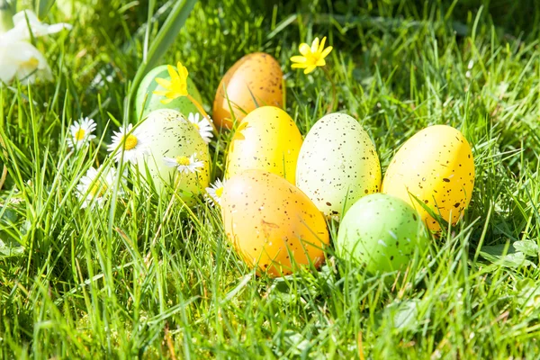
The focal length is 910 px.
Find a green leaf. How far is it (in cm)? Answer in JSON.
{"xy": [404, 314], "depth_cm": 42.7}
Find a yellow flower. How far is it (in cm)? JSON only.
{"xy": [174, 84], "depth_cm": 51.6}
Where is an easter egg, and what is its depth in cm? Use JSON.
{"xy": [272, 223], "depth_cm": 44.9}
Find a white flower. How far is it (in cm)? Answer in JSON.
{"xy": [32, 26], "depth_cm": 58.2}
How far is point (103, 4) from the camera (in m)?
0.716
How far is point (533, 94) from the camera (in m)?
0.583
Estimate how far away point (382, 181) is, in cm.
48.9
